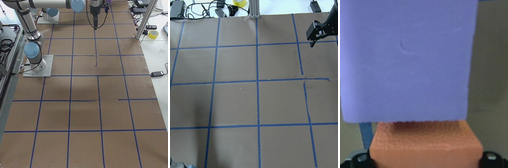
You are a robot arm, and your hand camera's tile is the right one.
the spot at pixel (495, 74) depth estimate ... 0.157 meters
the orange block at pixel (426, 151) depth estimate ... 0.099 meters
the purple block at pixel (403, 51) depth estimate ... 0.084 meters
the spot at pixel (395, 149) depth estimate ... 0.098 meters
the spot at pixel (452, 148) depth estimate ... 0.100 meters
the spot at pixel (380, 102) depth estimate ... 0.090 meters
